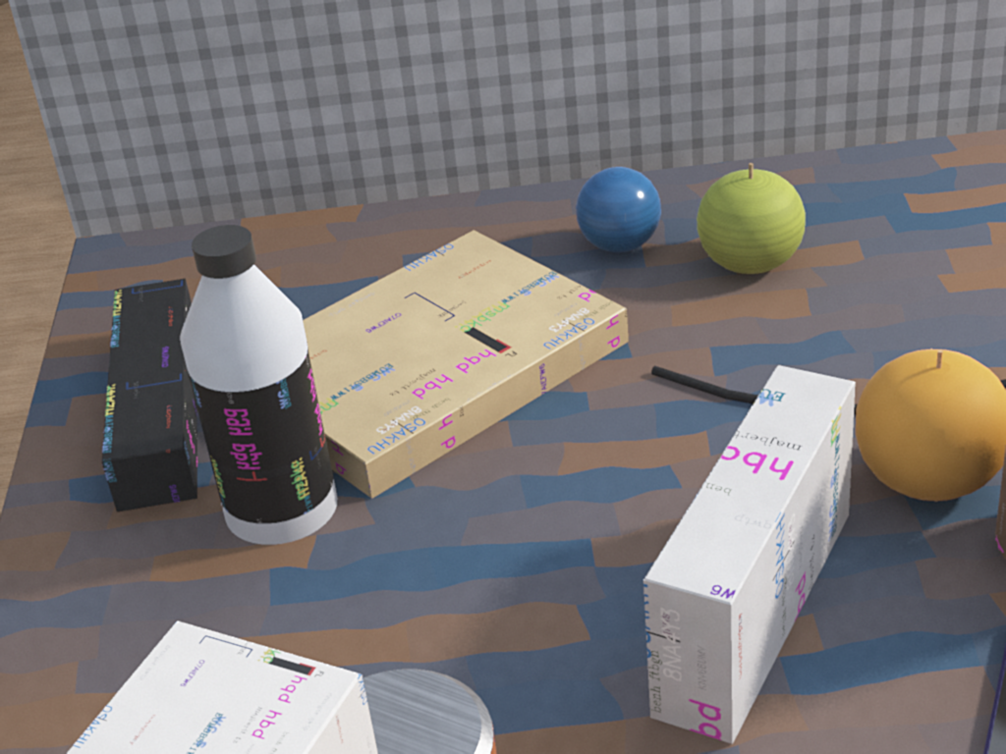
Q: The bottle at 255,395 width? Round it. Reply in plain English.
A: 6 cm, roughly.
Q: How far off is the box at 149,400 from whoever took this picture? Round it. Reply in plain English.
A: I'd say 93 cm.
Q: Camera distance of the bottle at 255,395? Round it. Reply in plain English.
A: 81 cm from the camera.
